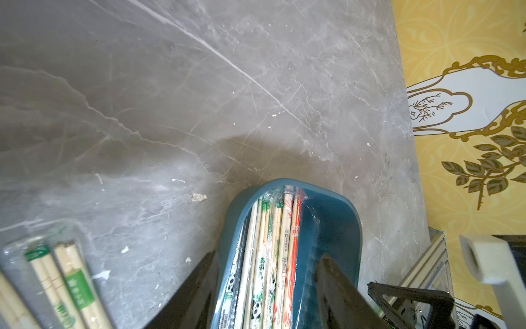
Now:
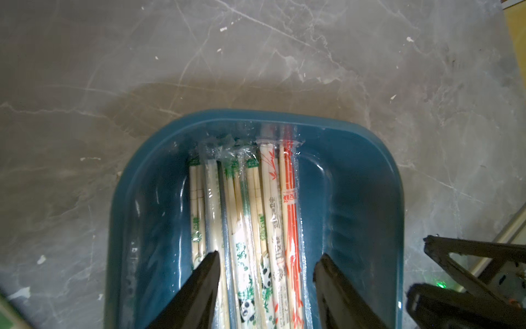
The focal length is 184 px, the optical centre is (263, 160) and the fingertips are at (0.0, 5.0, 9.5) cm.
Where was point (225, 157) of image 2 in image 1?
[264, 197]
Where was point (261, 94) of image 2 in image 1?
[287, 160]
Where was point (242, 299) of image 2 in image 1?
[255, 300]
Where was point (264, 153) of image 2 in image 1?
[287, 200]
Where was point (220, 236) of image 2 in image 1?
[251, 252]
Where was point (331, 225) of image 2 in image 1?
[314, 255]
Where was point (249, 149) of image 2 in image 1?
[279, 195]
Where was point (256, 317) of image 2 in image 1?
[260, 316]
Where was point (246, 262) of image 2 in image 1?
[263, 273]
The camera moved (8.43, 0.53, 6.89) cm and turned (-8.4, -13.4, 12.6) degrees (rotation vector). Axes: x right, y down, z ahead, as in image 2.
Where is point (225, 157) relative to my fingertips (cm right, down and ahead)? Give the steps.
Same point in image 1: (264, 197)
Lens distortion: small
Corrected for the turn = (264, 197) rotated by (8.4, 13.4, -12.6) degrees = (313, 164)
Disparity in x = 313 - 225 = 88 px
Pixels from centre = 313 - 263 = 50 px
Depth = (focal length * move right - pixels from centre * move ahead) / disparity = (184 * 8.43 - 50 * 6.89) / 88 = (1551.12 - 344.5) / 88 = 1206.62 / 88 = 13.7 cm
Right of the camera = (x - centre x) * depth / focal length = (225 - 263) * 13.7 / 184 = -2.8 cm
Down from the camera = (y - centre y) * depth / focal length = (157 - 160) * 13.7 / 184 = -0.2 cm
Offset = (right, down, depth) - fingertips = (-2.8, -0.2, 13.7) - (0.0, 5.0, 9.5) = (-2.8, -5.2, 4.2) cm
Between the fingers? no
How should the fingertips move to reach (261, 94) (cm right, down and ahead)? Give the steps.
Same point in image 1: (287, 160)
Lens distortion: small
Corrected for the turn = (287, 160) rotated by (8.4, 13.4, -12.6) degrees = (330, 121)
Disparity in x = 330 - 261 = 69 px
Pixels from centre = 330 - 263 = 67 px
Depth = (focal length * move right - pixels from centre * move ahead) / disparity = (184 * 8.43 - 67 * 6.89) / 69 = (1551.12 - 461.63) / 69 = 1089.49 / 69 = 15.8 cm
Right of the camera ≈ -0.2 cm
Down from the camera ≈ -5.2 cm
Offset = (right, down, depth) - fingertips = (-0.2, -5.2, 15.8) - (0.0, 5.0, 9.5) = (-0.2, -10.2, 6.3) cm
Between the fingers? no
